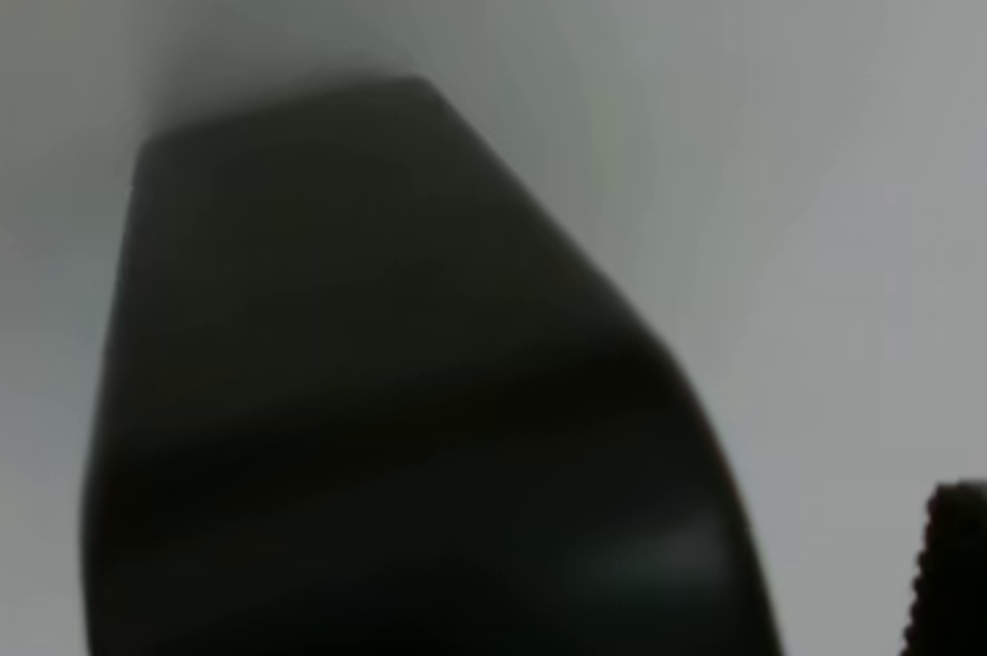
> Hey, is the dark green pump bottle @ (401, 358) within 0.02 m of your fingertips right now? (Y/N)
N
